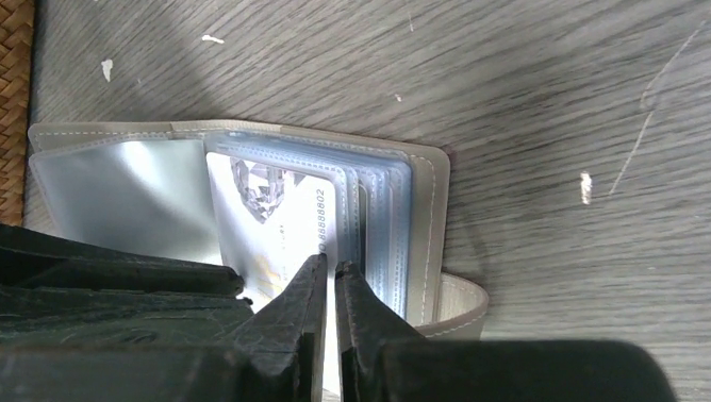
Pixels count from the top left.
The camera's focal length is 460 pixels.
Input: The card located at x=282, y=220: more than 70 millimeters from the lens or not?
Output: Yes
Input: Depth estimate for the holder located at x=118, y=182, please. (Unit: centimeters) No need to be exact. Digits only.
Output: 17
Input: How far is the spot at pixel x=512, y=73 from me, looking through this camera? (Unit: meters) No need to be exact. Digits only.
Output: 0.11
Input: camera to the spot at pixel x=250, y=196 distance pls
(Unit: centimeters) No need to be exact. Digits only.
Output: 16
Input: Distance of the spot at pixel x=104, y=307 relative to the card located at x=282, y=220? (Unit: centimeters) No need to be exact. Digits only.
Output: 6
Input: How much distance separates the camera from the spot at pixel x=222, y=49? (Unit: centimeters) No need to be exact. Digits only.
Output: 16
